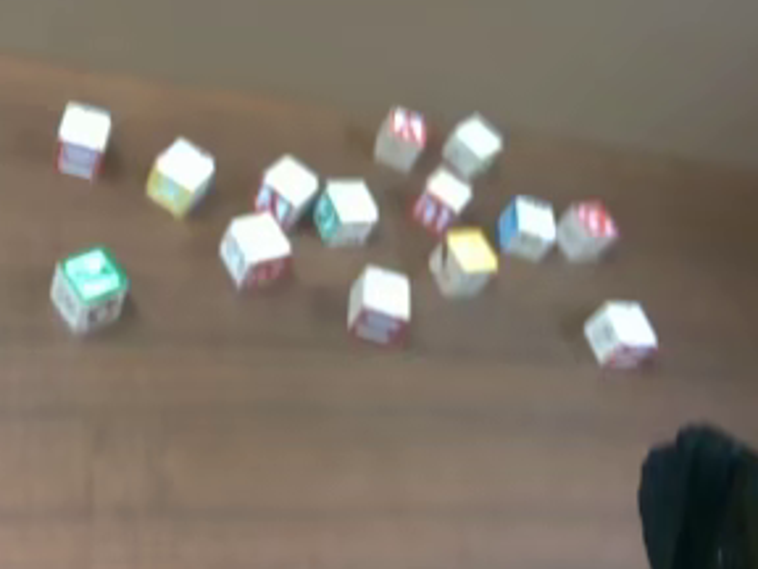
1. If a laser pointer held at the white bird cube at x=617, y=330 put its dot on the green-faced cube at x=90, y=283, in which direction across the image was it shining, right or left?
left
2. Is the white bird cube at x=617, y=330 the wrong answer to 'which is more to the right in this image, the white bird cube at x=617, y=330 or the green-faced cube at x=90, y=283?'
no
